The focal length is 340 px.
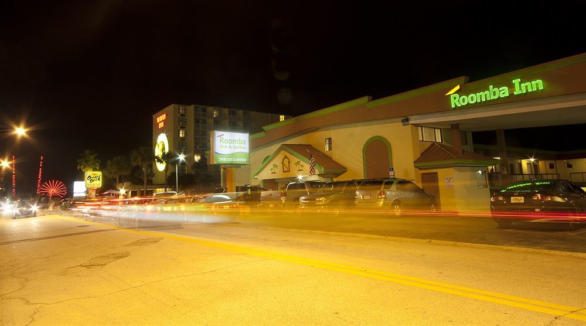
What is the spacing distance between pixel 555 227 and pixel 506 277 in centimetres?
693

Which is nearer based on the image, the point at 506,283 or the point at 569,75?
the point at 506,283

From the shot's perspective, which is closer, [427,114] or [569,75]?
[569,75]

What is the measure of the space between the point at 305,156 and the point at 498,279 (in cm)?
2210

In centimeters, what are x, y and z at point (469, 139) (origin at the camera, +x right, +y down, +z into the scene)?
(1398, -184, 2662)

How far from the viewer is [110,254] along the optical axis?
9.27 metres

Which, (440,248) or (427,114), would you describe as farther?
(427,114)

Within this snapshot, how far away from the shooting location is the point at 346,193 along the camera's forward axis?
18.2 m

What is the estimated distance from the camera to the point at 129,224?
18312mm

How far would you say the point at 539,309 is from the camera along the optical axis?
14.2 ft

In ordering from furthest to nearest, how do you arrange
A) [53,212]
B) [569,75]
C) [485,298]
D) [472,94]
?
[53,212] > [472,94] > [569,75] > [485,298]

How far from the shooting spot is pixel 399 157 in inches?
906

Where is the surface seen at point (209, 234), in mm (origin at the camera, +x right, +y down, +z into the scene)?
(-3250, 2771, 13055)

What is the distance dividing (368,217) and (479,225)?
537cm

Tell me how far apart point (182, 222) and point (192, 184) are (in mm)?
59172

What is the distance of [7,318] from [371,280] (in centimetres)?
546

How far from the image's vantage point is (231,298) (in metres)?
5.09

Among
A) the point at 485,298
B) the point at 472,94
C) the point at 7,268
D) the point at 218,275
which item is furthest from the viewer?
the point at 472,94

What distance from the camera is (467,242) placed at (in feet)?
29.6

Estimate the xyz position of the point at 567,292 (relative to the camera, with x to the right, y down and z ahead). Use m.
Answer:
(4.08, 1.92, 4.98)

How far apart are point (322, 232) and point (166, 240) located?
548 centimetres

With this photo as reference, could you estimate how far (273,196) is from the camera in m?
21.9

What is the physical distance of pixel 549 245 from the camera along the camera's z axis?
8.12 meters
